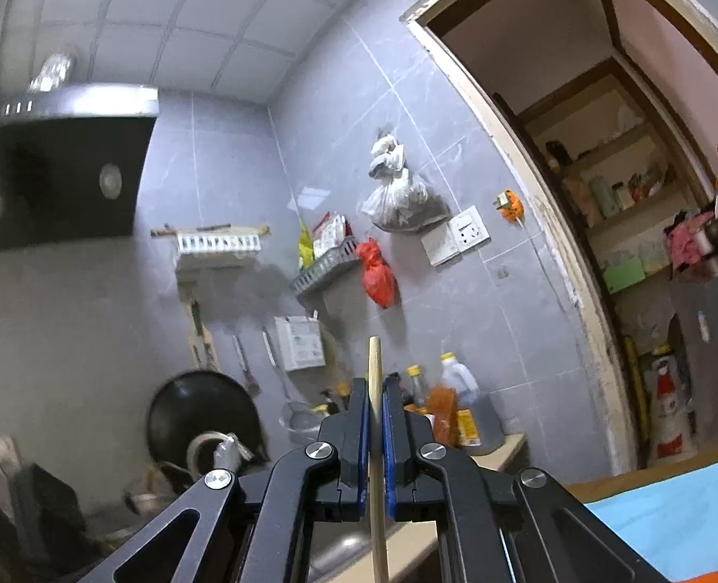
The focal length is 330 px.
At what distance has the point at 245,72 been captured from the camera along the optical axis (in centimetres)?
113.3

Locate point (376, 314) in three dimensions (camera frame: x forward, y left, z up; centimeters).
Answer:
(97.0, -5.3, -6.9)

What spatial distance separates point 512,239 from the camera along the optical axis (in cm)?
66.2

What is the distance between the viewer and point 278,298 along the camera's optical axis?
103.1cm

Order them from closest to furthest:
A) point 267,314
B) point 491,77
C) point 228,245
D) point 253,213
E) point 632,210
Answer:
point 228,245 → point 267,314 → point 253,213 → point 632,210 → point 491,77

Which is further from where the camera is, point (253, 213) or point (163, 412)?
point (253, 213)

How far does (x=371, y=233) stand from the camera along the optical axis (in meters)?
0.956

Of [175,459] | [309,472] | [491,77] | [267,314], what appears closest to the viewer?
[309,472]

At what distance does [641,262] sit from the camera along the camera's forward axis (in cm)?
128.5

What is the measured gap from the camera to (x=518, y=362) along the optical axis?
26.23 inches

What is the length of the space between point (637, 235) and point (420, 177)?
1519 millimetres

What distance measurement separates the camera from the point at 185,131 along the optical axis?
102.1cm

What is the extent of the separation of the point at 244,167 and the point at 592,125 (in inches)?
77.03

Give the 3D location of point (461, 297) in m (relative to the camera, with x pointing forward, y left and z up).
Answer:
(0.766, -0.250, -0.013)

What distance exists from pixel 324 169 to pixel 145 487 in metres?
1.120

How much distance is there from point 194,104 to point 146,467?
52.97 inches

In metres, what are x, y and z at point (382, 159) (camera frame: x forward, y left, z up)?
(0.786, -0.060, 0.339)

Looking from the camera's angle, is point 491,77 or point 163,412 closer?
point 163,412

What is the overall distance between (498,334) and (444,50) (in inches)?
31.43

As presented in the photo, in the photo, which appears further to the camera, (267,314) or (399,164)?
(267,314)

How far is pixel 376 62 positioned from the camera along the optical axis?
877 millimetres

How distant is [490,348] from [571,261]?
281mm

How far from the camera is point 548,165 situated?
1578 mm
